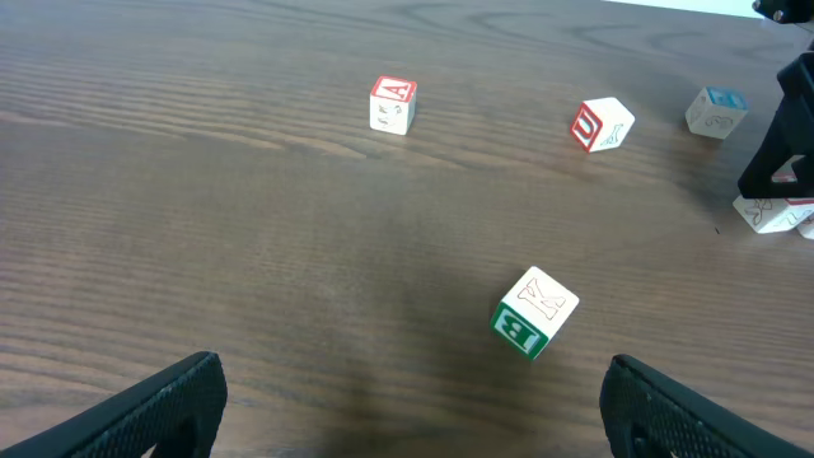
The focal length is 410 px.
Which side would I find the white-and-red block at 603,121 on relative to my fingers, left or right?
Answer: right
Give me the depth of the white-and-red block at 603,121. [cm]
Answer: 31.0 cm
